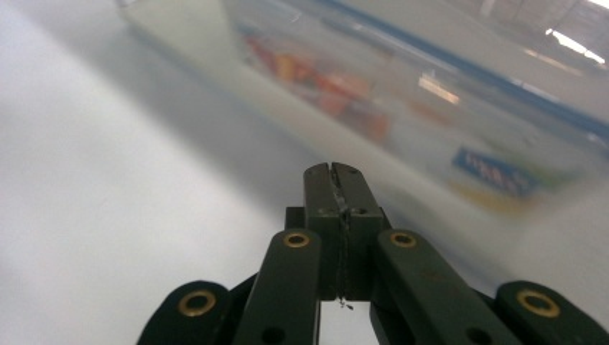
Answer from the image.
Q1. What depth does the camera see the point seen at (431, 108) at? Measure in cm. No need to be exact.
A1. around 17cm

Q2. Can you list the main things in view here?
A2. Black gripper, clear container, white surface

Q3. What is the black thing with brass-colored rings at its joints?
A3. It's a gripper with its two fingers closed together.

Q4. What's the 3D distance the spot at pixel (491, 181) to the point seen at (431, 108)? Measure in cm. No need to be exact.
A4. around 5cm

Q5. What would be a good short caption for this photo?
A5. Closed gripper near a clear container

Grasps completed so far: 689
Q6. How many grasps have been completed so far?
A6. 689 grasps

